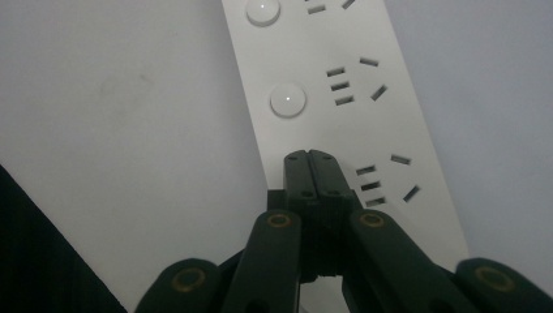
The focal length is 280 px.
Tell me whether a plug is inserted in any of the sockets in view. No, none of the visible sockets has a plug in it.
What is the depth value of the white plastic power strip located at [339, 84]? The white plastic power strip located at [339, 84] has a depth from the camera of 0.115 m.
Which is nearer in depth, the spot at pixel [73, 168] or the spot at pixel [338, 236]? Between the spot at pixel [73, 168] and the spot at pixel [338, 236], the lens is nearest to the spot at pixel [338, 236].
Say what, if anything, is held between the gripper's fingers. Nothing is visibly held between the gripper's fingers.
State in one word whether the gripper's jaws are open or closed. Closed
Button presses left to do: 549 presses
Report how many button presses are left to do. There are 549 button presses left to do.
